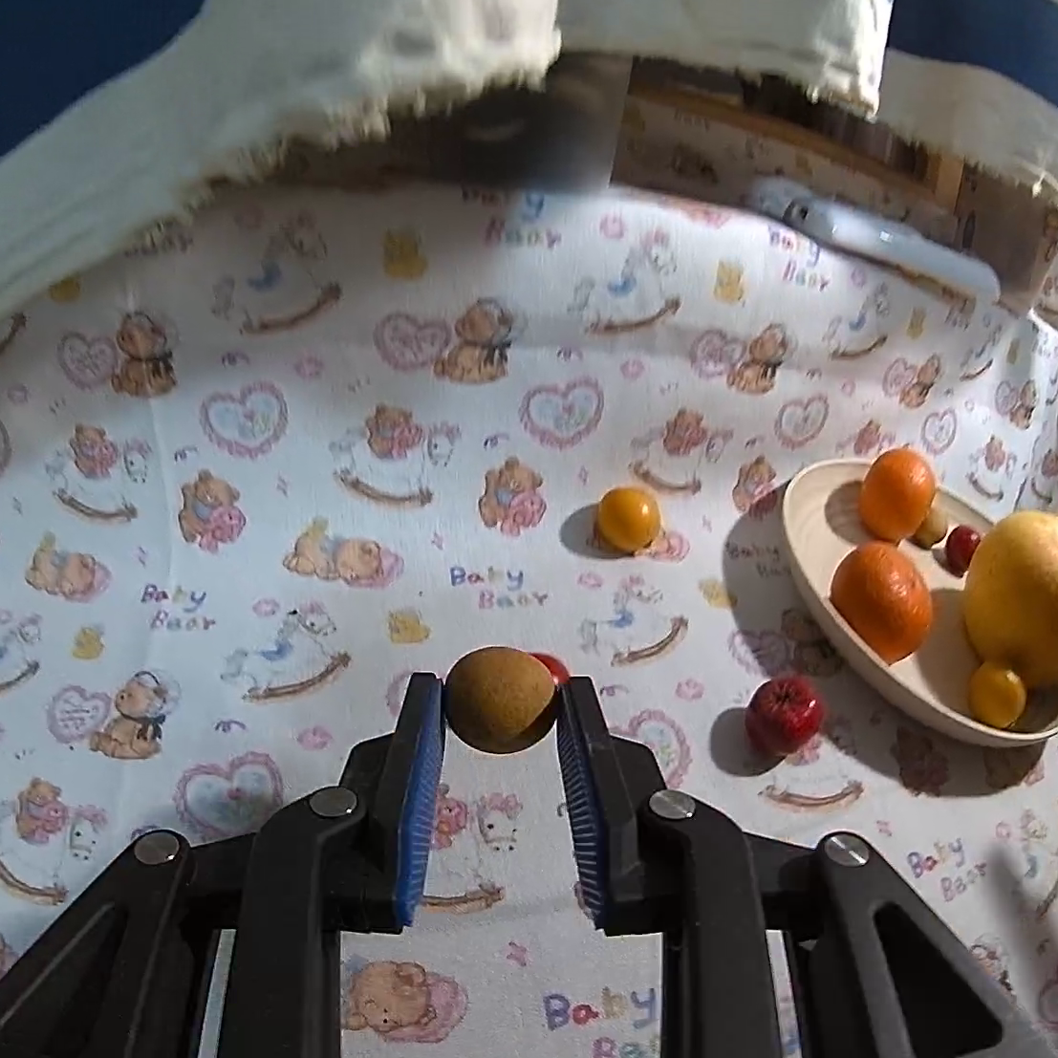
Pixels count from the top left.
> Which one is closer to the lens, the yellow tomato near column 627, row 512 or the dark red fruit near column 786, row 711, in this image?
The dark red fruit.
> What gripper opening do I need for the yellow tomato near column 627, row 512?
2.8 centimetres.
